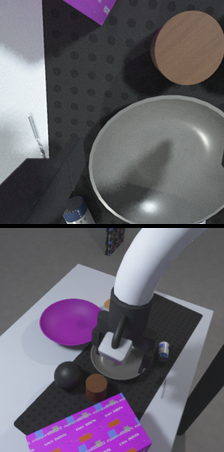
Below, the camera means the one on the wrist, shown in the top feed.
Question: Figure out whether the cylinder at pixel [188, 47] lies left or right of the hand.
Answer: right

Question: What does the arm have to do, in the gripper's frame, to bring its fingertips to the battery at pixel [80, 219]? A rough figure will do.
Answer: left: 7 centimeters; down: 11 centimeters; forward: 4 centimeters

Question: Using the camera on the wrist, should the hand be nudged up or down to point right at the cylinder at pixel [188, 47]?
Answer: up

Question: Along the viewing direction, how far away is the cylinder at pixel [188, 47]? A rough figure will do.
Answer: 13 centimeters

